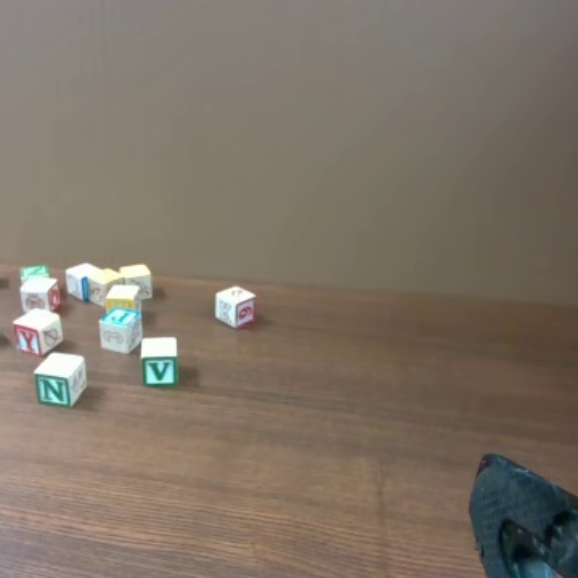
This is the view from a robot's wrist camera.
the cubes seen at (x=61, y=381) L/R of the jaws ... left
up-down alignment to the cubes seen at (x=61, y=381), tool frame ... down 0.163 m
